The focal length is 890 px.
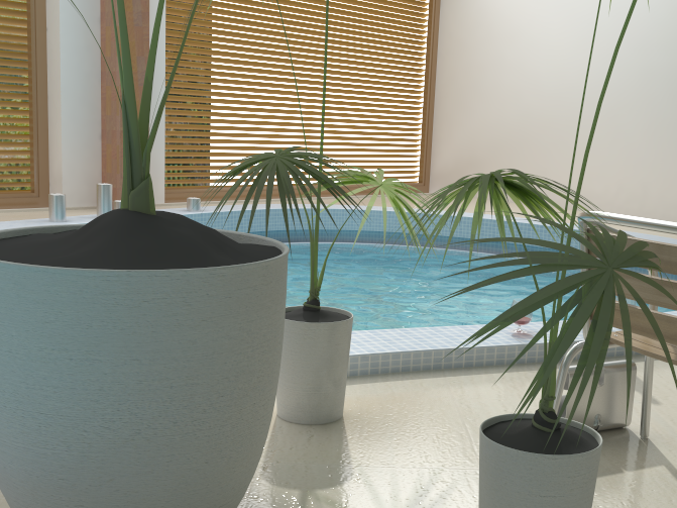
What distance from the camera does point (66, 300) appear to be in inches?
63.5

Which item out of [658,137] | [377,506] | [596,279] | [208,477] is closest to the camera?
[596,279]

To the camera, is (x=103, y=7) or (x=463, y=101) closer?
(x=103, y=7)

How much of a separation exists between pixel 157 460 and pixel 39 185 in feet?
22.5

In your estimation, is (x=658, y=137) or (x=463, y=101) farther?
(x=463, y=101)

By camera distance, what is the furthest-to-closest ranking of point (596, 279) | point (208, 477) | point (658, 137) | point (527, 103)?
point (527, 103), point (658, 137), point (208, 477), point (596, 279)

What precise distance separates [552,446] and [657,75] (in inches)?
344

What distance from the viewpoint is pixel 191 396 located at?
1.69 m

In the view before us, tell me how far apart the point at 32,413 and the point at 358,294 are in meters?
4.53

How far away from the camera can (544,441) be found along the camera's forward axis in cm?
172

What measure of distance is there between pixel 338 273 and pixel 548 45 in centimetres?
505

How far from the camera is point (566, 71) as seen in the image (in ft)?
34.0

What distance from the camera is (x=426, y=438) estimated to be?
2647mm

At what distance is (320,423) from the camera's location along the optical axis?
2.74 m

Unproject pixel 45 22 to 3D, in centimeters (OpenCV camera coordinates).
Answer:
(-250, -197, 793)

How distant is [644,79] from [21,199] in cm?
648

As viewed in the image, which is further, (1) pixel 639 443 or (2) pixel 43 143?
(2) pixel 43 143

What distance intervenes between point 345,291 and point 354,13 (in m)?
5.59

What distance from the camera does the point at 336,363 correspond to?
2.72 m

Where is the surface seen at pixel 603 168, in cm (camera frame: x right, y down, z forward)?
(303, -98, 1011)

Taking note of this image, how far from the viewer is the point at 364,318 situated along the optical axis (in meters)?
5.41

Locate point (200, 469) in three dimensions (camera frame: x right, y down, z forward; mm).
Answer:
(-269, 420, 1752)

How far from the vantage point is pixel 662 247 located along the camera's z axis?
2.13 metres
